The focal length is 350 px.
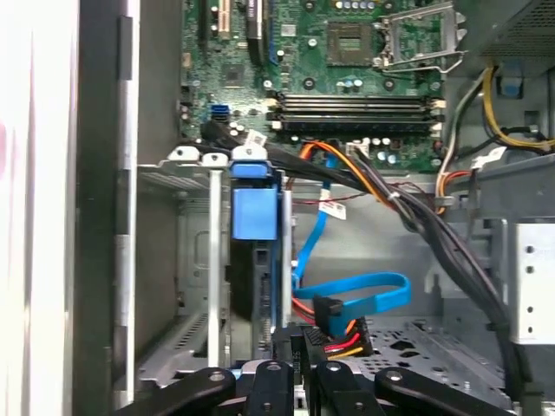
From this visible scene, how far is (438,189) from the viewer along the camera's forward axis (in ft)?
0.99

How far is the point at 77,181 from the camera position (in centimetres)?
16.0

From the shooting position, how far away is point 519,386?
173 mm

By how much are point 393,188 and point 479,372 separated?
135 millimetres

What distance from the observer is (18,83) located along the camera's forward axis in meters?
0.16

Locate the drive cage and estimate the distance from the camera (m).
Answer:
(194, 261), 0.330 m

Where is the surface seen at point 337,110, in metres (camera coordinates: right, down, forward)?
(0.056, -0.093, 0.309)

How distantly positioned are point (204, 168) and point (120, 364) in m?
0.10

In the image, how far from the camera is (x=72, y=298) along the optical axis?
15.9 centimetres

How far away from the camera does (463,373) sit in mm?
219

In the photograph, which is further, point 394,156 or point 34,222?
point 394,156

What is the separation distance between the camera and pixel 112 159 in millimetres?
161

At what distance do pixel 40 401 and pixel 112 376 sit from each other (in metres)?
0.03

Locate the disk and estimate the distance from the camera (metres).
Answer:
(254,217), 0.176 metres

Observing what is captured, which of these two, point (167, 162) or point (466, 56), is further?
point (466, 56)

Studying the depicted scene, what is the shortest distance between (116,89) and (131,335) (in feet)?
0.39

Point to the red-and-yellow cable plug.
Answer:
[362,339]

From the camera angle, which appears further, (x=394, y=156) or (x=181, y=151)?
(x=394, y=156)

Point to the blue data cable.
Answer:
(388, 299)

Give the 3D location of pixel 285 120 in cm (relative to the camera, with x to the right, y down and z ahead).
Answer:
(0.9, -8.2, 30.4)

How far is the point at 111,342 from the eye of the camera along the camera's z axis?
0.16 metres
